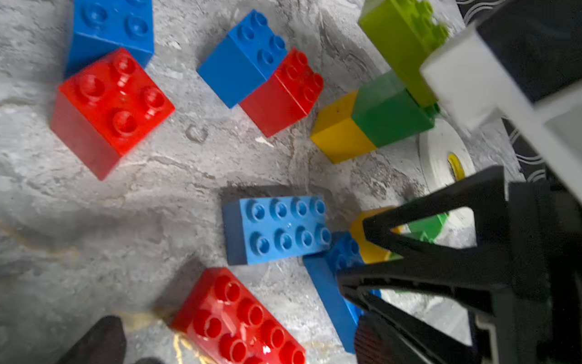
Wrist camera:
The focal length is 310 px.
- Can you tell how far the spot at 361,177 is from the camera? Measure in centimeters.
- About 27.4cm from the camera.
- Quick sanity check: the spot at 331,279 more than 30cm out from the camera? Return a boolean.
- false
- Distance, the spot at 361,177 to the spot at 48,362? Measure in centimeters.
- 23.5cm
- please estimate depth for the spot at 516,21
Measure in centimeters.
- The camera is 10.4cm from the spot at 516,21.
- Can you tell how far the spot at 65,110 is from the camera? Measure in centimeters.
- Depth: 10.0cm.
- For the log: distance between the spot at 516,21 and the spot at 529,310? Measure in centimeters.
- The distance is about 8.6cm.
- camera to the spot at 48,362 distance pls
Measure in centimeters.
- Its depth is about 10.5cm.
- What distance separates the spot at 14,242 from the camera? Measure in centimeters.
- Looks like 10.3cm.
